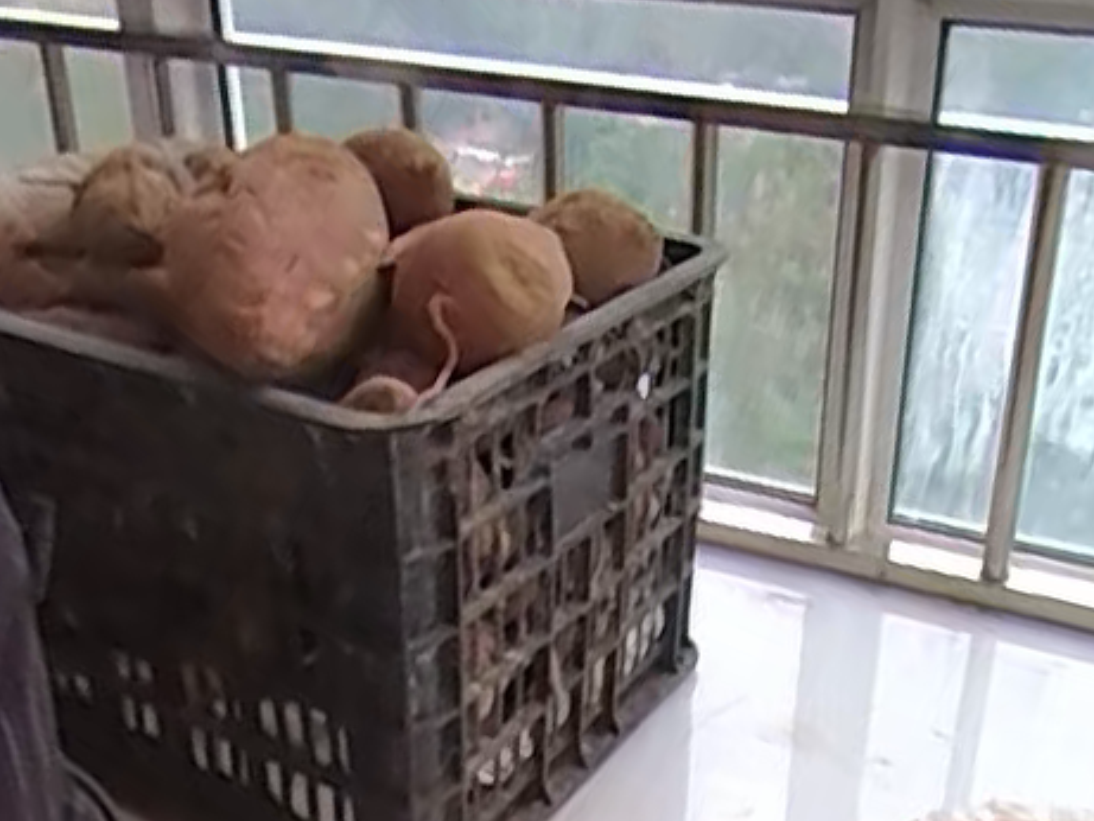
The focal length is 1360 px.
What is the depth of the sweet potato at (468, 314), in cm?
67.0
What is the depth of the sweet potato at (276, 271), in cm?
66.0
